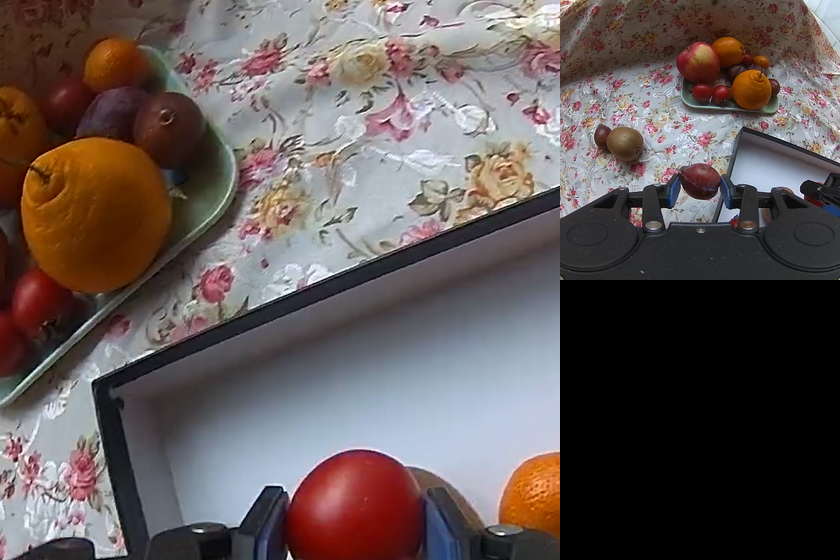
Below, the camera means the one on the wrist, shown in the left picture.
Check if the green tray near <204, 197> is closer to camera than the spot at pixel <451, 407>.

no

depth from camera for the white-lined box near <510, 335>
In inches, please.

about 8.5 inches

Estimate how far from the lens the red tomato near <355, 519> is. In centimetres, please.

about 11.5 centimetres

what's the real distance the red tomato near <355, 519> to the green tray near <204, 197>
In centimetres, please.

about 19.7 centimetres

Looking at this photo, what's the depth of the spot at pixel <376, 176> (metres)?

about 0.259 metres

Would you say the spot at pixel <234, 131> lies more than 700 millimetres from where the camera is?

no

